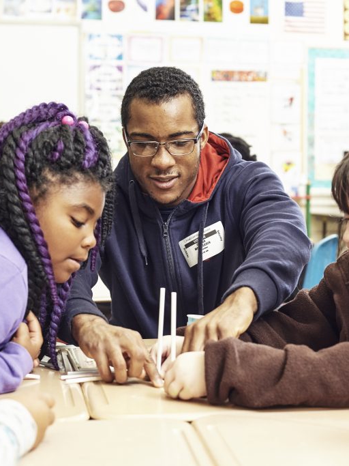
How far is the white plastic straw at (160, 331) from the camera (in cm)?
124.1
